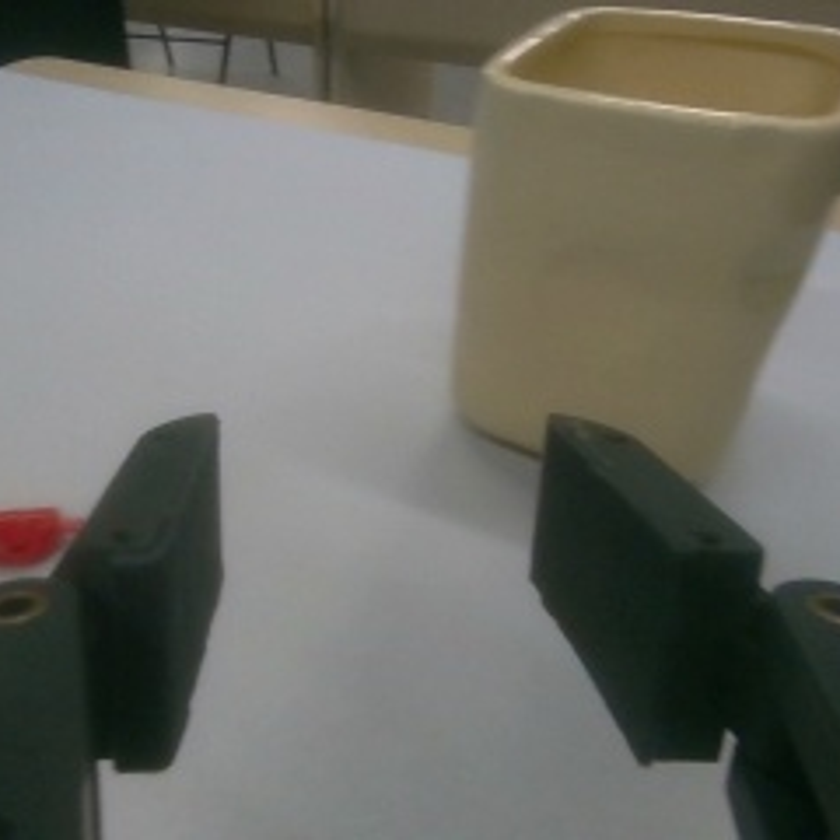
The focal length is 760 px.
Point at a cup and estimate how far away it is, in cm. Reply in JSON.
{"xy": [673, 120], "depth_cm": 15.7}
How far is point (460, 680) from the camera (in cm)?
18.3
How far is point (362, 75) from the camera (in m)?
1.819
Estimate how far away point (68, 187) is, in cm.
40.7
